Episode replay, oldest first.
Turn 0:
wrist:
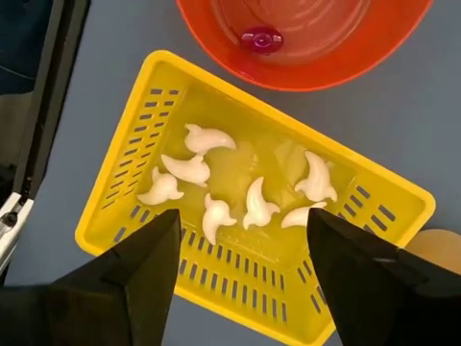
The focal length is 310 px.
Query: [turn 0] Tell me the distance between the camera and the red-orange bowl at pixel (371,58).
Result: 14.5 centimetres
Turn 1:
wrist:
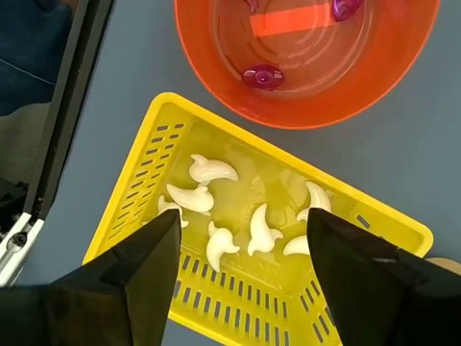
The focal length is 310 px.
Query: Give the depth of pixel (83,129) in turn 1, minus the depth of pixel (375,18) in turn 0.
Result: 4.4 centimetres
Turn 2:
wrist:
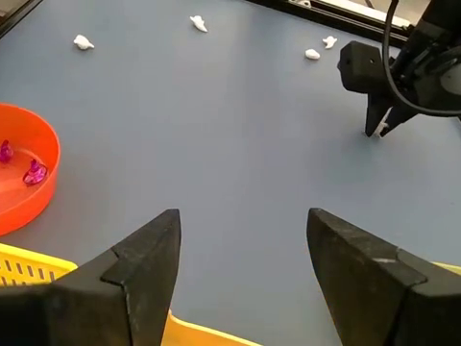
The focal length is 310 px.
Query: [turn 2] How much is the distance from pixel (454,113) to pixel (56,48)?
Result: 48.0 centimetres
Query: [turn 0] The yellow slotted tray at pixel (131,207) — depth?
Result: 20.3 centimetres
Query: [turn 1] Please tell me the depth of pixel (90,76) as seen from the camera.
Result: 19.6 centimetres
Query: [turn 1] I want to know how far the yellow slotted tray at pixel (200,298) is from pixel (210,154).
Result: 9.2 centimetres
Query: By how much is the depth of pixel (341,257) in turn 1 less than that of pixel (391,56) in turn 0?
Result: 9.7 centimetres
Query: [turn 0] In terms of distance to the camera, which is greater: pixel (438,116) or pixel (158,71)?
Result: Pixel (438,116)
